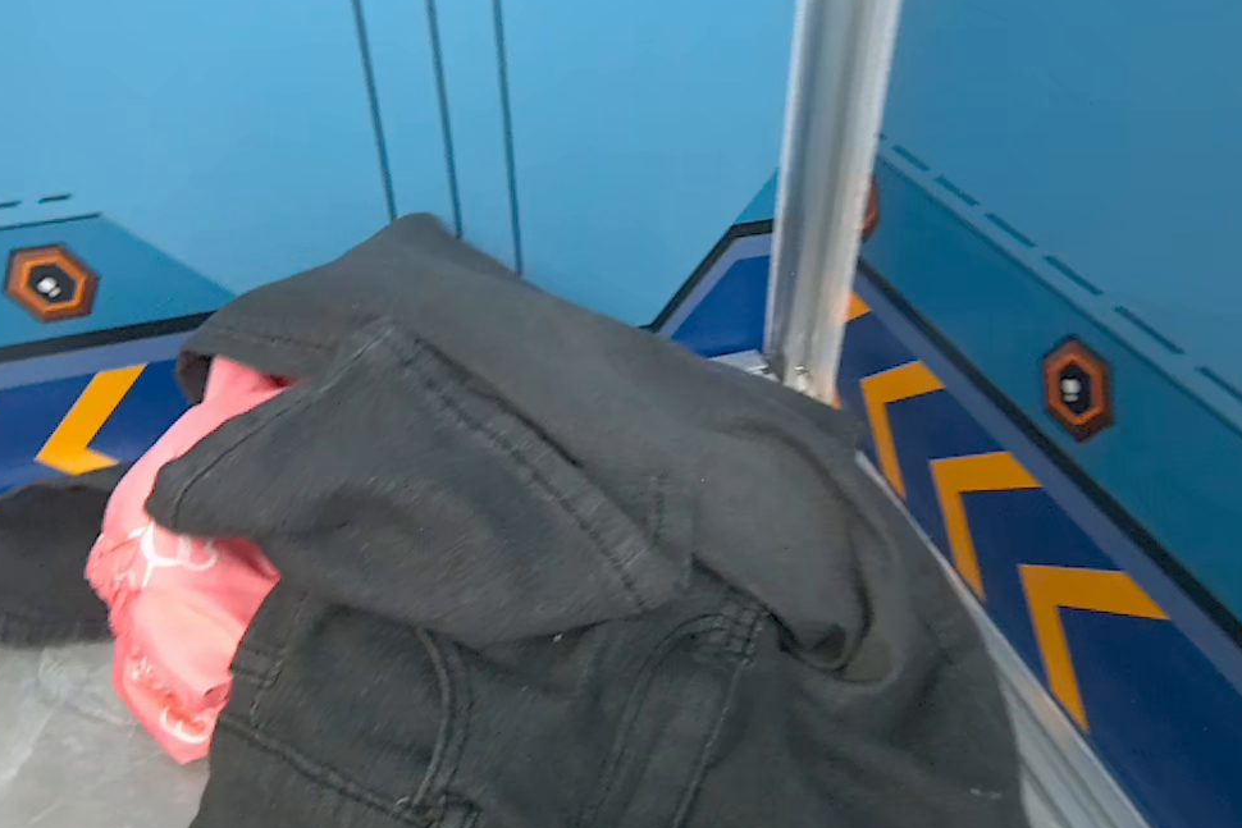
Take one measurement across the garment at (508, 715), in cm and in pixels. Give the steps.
True span ≈ 30.4 cm
Edges: (213, 740), (994, 675)
Span in pixels = √((994 - 213)² + (740 - 675)²) = 784 px
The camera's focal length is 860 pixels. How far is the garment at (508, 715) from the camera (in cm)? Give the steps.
Distance from the camera = focal length · true span / span in pixels = 860 · 30.4 / 784 = 33.3 cm
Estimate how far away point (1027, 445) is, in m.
0.437
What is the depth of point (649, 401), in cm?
39.8
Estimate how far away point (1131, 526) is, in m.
0.382
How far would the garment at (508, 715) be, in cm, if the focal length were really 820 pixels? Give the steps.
Distance from the camera = focal length · true span / span in pixels = 820 · 30.4 / 784 = 31.8 cm
